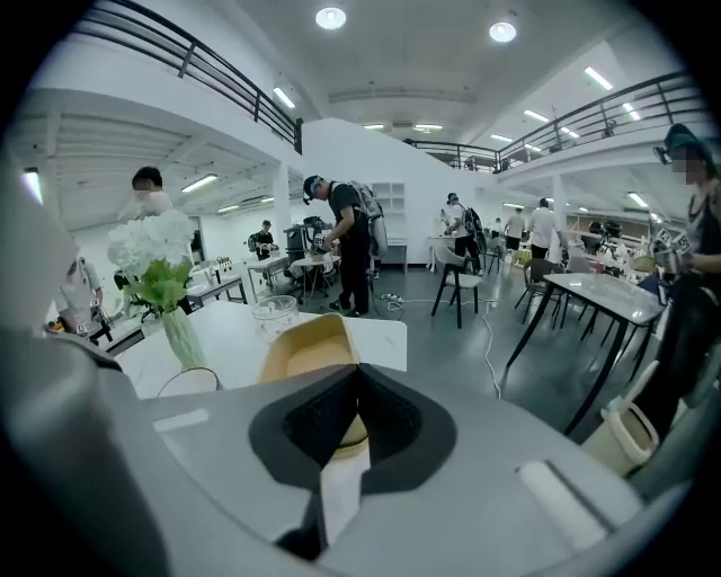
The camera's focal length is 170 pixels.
Q: If I'm looking through this camera, how far away is the container at (304, 348) in feet?
A: around 0.8 feet
Q: Is the spot at (391, 239) farther from the camera than the spot at (499, 289), or is it the other way around?
A: the spot at (391, 239)
Q: How far away from the viewer does the spot at (316, 145) sit in feet?
A: around 10.6 feet
Q: Pick the nearer of the spot at (320, 384) and the spot at (284, 245).
A: the spot at (320, 384)
Q: Find the depth of the spot at (301, 301). Report lengths in feet.
A: around 7.8 feet
Q: Find the distance between the spot at (397, 147) and the camera. Report lengths in feet.
A: around 10.2 feet
